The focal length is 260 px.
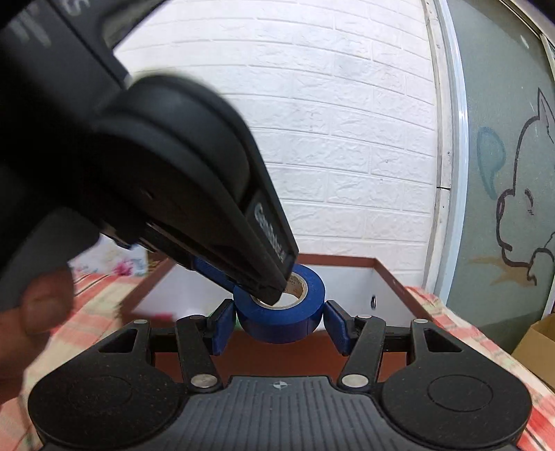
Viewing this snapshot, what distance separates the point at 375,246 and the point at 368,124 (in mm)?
285

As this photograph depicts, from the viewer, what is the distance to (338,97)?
1.631 feet

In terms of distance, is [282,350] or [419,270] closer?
[282,350]

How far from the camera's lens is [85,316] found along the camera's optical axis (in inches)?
12.10

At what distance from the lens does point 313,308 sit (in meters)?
0.126

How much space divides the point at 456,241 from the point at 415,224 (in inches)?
5.07

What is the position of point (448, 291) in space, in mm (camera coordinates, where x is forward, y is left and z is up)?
(584, -453, -130)

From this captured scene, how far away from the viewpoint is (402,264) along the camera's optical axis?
0.594 m

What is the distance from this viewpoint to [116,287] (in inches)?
16.62

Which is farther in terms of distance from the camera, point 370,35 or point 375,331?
point 370,35

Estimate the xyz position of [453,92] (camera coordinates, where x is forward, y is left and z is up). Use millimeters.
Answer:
(480, -456, 401)

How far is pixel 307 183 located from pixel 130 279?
0.424m

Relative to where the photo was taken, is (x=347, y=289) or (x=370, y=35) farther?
(x=370, y=35)

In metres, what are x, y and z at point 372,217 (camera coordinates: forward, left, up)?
(0.561, -0.207, 0.059)

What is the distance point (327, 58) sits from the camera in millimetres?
474

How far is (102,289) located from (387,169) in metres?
0.658

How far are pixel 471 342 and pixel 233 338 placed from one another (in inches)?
13.93

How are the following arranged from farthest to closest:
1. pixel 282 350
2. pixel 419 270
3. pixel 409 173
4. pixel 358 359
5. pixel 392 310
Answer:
1. pixel 419 270
2. pixel 409 173
3. pixel 392 310
4. pixel 282 350
5. pixel 358 359

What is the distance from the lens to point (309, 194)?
1.763 ft

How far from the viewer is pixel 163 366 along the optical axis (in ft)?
0.612

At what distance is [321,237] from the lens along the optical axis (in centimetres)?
56.0

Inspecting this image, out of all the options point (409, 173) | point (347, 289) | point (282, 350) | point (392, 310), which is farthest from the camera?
point (409, 173)

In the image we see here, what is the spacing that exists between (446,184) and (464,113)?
21.2 centimetres
